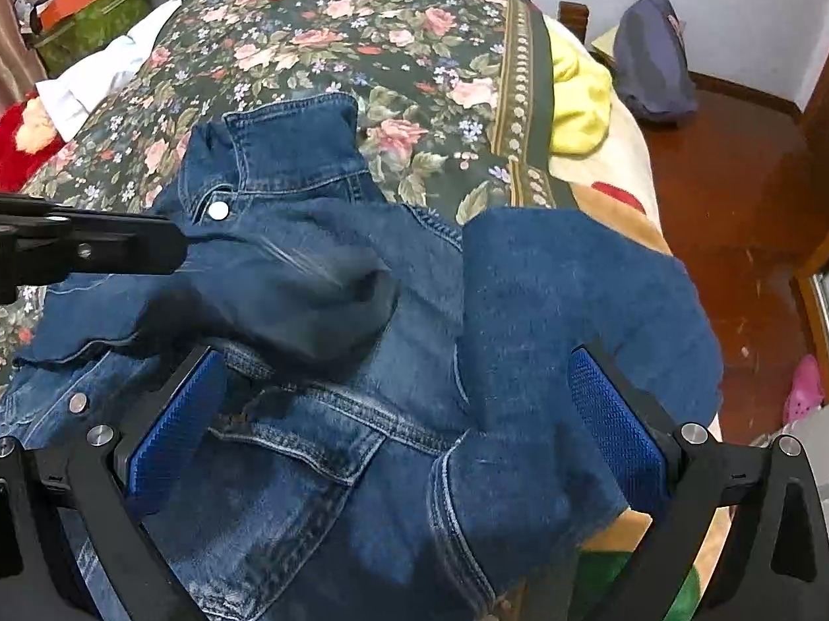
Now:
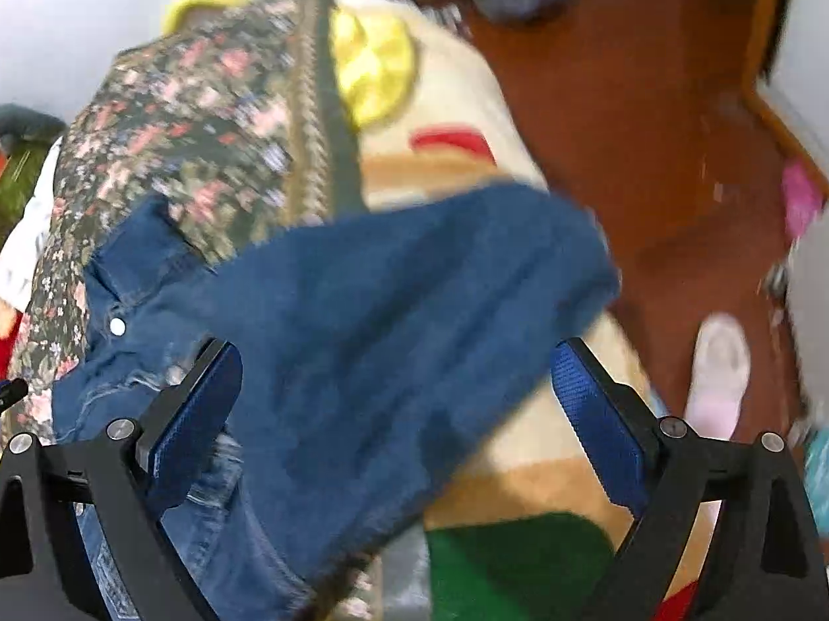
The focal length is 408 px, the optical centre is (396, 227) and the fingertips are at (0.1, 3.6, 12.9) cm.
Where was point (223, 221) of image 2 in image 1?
[420, 165]
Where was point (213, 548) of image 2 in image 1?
[324, 535]
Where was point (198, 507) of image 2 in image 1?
[313, 476]
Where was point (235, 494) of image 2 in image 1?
[366, 472]
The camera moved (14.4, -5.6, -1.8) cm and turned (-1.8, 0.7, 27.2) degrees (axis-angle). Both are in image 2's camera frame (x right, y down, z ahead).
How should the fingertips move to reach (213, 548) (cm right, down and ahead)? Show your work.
Same point in image 1: (324, 535)
Lens distortion: too large to triangulate
Depth by eye ≈ 16.7 cm
Right of the camera ≈ -10.9 cm
Down from the camera ≈ 19.2 cm
Offset = (right, down, depth) − fingertips = (-10.9, 19.2, 16.7) − (0.1, 3.6, 12.9) = (-11.0, 15.6, 3.8) cm
If I closed now, would that point be between the fingertips? no
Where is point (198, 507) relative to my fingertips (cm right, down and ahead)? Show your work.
Same point in image 1: (313, 476)
Lens distortion: too large to triangulate
Depth by eye ≈ 19.0 cm
Right of the camera ≈ -12.6 cm
Down from the camera ≈ 17.7 cm
Offset = (right, down, depth) − fingertips = (-12.6, 17.7, 19.0) − (0.1, 3.6, 12.9) = (-12.7, 14.1, 6.1) cm
If I closed now, would that point be between the fingertips? no
